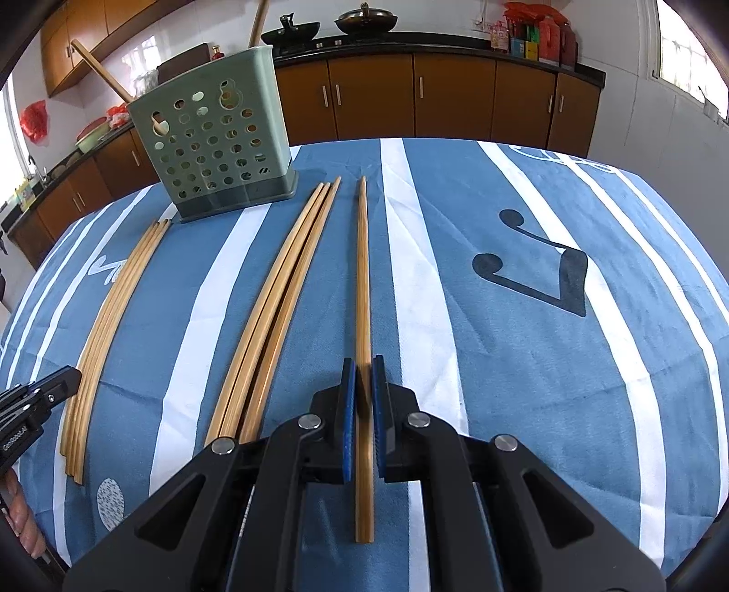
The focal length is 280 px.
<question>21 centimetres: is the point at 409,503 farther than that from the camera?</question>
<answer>Nope</answer>
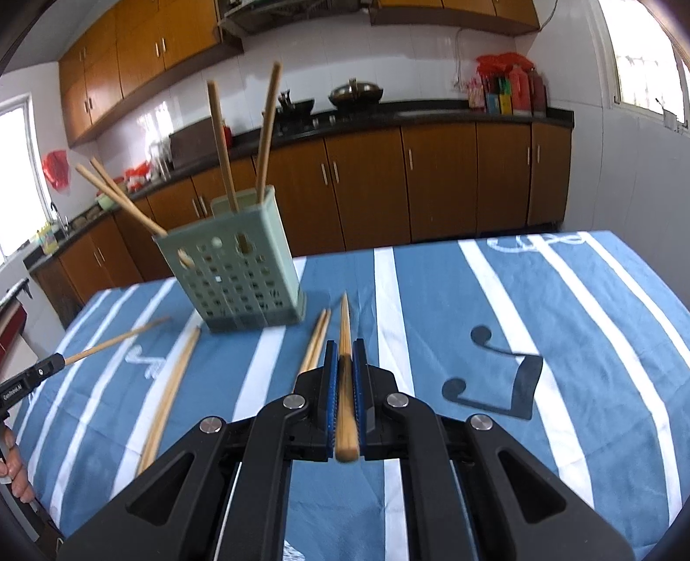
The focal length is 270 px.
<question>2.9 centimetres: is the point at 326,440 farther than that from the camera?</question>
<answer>Yep</answer>
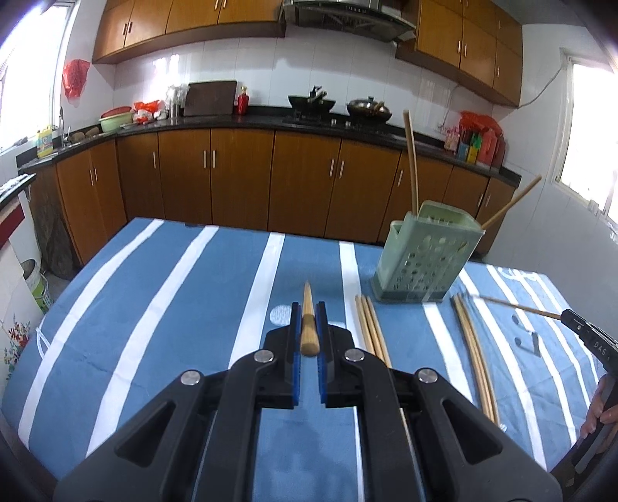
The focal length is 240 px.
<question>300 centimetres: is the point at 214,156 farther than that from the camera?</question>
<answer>Nope</answer>
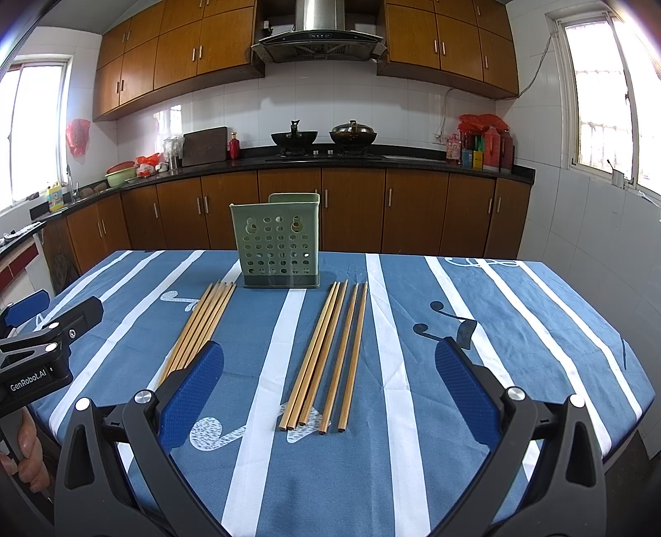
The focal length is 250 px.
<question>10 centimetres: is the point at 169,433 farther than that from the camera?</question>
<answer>Nope</answer>
